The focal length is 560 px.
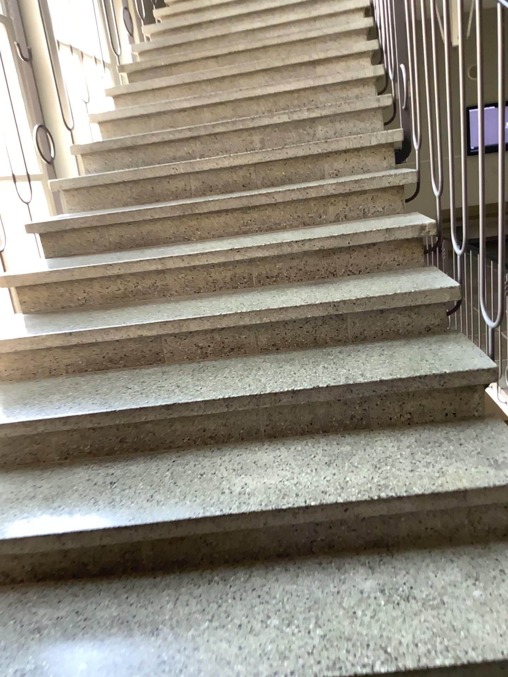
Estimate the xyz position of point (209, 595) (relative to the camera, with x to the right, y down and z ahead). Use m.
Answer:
(-0.10, 0.59, 1.25)

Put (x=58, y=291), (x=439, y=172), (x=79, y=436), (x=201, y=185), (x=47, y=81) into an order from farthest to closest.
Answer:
(x=47, y=81) > (x=201, y=185) > (x=58, y=291) > (x=439, y=172) > (x=79, y=436)

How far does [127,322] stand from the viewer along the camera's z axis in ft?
6.19

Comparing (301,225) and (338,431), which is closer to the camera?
(338,431)

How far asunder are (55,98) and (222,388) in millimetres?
2560

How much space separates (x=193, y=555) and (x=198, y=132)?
86.7 inches

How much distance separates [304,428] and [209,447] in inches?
10.9

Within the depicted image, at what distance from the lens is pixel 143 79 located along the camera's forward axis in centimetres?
387

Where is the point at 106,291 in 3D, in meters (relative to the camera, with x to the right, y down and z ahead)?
(-0.56, -0.15, 2.12)

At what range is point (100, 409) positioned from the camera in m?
1.59

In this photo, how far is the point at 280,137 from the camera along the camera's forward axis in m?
2.72

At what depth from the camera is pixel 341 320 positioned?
1.80 metres

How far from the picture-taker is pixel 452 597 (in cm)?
115

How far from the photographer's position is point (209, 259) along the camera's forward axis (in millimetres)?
2062

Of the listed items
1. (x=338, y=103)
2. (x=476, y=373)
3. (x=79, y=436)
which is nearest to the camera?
(x=476, y=373)

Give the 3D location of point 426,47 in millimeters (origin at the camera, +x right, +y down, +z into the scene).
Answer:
(568, -930, 1839)

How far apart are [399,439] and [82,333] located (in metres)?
1.07

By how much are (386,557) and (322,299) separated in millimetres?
838

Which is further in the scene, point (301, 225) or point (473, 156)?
point (301, 225)

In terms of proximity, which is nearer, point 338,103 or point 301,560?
point 301,560

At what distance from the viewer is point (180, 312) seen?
195 cm

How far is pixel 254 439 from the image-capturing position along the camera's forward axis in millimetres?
1597

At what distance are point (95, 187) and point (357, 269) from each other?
54.9 inches
